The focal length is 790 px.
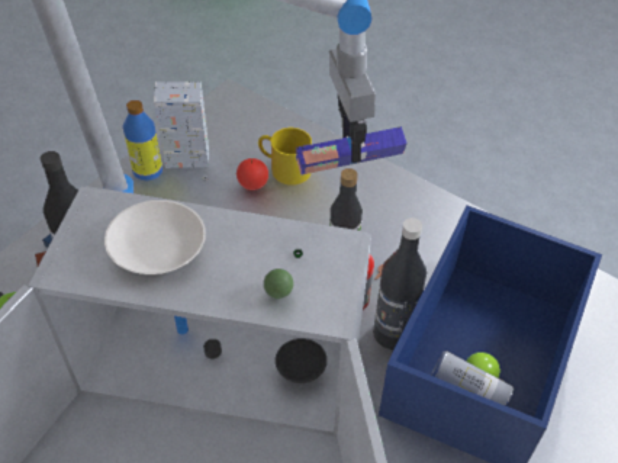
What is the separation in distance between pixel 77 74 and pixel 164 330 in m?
0.455

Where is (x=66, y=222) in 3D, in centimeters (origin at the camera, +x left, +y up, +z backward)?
(35.8, 1.1, -121.0)

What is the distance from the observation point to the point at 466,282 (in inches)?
59.88

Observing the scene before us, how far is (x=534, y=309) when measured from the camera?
1479 mm

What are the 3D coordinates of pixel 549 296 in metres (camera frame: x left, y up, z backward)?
(-0.464, -0.126, -1.480)

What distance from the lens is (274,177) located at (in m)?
1.699

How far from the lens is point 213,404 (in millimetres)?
1330

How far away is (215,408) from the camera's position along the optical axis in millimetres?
1324

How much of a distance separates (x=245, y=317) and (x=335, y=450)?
0.334 meters

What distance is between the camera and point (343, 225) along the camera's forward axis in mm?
1446

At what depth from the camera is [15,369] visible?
1166mm

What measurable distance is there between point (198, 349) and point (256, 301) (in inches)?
12.75

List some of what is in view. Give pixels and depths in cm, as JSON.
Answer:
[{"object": "mug", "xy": [282, 161], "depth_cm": 164.4}, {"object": "box", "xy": [343, 151], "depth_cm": 146.4}, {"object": "can", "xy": [472, 379], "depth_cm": 126.6}]

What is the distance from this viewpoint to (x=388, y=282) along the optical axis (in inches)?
50.73
